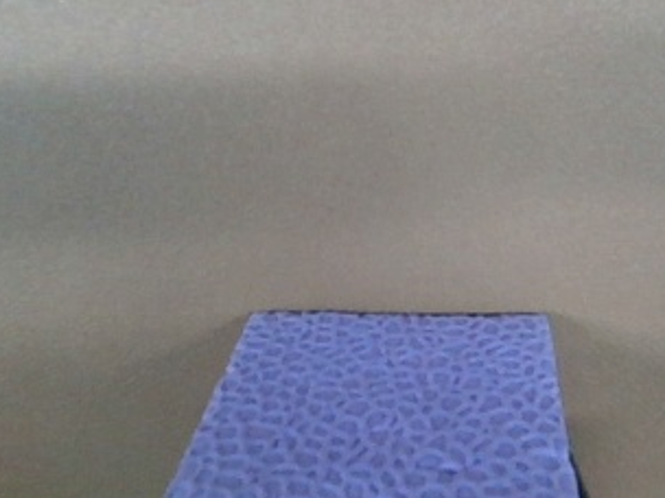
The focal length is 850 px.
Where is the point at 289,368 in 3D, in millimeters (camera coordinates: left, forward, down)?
(7, 160, 22)

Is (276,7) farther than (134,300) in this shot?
No

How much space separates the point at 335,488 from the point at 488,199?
0.063m

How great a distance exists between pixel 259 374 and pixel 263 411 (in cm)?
1.1

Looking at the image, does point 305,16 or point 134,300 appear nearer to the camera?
point 305,16

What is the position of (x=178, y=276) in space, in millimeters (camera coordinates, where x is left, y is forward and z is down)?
(30, 175, 5)

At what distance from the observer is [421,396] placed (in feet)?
0.490

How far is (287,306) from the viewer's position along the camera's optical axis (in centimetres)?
17.4

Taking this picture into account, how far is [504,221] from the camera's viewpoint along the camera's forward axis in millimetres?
163

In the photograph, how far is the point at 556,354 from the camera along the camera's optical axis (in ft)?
0.559

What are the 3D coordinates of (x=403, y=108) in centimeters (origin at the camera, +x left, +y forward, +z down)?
(-1.3, 15.8, -2.7)

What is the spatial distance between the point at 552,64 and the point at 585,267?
4.1cm

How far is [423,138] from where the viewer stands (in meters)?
0.160

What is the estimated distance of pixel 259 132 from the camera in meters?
0.163

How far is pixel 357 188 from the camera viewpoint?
164mm

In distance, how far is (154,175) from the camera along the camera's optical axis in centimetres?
16.9

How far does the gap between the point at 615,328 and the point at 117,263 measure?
10.1cm

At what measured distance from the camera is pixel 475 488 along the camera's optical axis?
127 mm

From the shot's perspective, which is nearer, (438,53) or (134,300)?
(438,53)

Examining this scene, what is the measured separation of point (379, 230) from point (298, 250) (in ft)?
0.054

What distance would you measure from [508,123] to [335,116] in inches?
1.29
